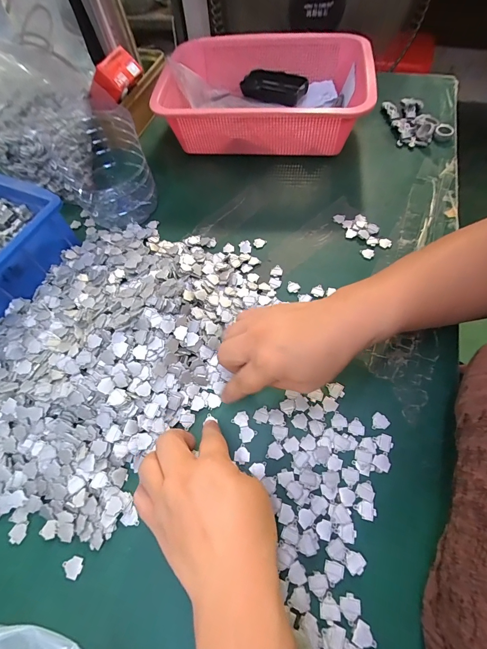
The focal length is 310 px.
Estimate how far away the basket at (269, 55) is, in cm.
47.7
